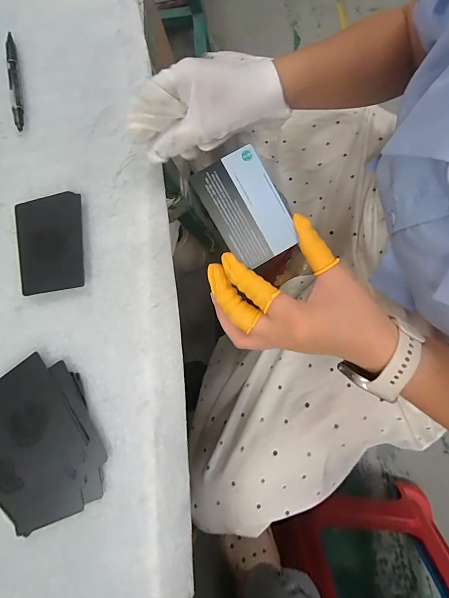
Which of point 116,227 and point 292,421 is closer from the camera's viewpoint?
point 116,227

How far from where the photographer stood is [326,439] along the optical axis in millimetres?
414

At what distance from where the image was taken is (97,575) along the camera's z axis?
0.969 feet

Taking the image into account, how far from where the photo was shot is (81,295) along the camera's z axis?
0.300 meters

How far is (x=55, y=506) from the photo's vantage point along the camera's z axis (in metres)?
0.297

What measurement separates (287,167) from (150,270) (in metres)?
0.260

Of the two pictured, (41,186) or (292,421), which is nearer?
(41,186)

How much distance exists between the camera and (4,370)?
0.303 m

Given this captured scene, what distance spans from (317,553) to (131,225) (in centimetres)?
75.2

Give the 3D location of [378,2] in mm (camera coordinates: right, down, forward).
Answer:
(573, -1107, 954)

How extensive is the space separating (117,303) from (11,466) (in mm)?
138

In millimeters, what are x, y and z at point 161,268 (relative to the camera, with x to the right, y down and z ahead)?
(-56, -35, 298)

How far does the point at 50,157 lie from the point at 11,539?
0.307m

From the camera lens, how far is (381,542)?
0.991 metres

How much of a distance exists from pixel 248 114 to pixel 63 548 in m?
0.357

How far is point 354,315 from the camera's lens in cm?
24.3

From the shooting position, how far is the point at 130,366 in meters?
0.296

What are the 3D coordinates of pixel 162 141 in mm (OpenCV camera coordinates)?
(-52, -137, 254)

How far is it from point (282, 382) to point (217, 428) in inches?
4.19

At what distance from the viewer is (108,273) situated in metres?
0.297
